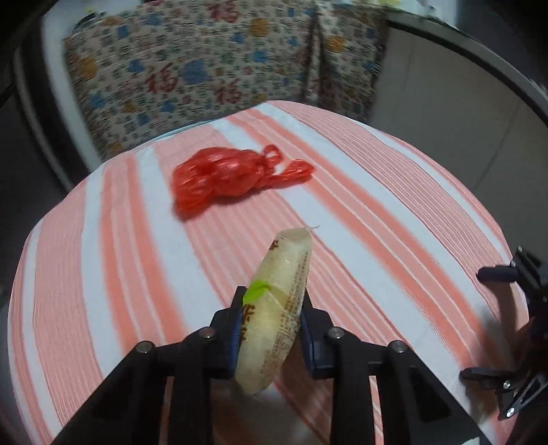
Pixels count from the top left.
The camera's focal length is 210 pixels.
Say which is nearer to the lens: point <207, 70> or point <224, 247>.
point <224, 247>
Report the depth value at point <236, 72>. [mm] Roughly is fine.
612 millimeters
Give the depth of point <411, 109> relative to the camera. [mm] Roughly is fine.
534 millimeters
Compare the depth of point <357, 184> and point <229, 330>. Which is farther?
point <357, 184>
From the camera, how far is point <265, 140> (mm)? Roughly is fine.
223 millimeters
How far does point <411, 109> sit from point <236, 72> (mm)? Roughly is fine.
676 millimeters
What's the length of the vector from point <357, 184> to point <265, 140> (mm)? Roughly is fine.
115 millimeters
